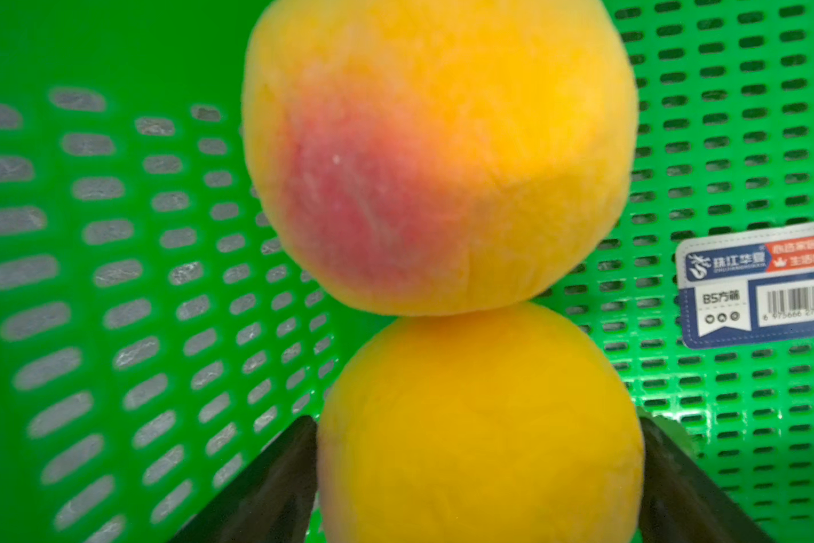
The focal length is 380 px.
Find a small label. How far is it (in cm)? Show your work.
Location: (768, 286)
Opposite edges: (764, 230), (777, 339)
Span in the image = √((777 - 764)² + (339 - 230)²) = 110 px
Real span ≈ 3.4 cm
Depth = focal length · real span / span in the image = 380 · 3.4 / 110 = 11.7 cm
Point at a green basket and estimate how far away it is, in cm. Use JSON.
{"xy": [127, 338], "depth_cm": 6.9}
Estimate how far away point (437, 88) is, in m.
0.06
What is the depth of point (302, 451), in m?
0.09
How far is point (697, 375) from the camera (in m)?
0.13
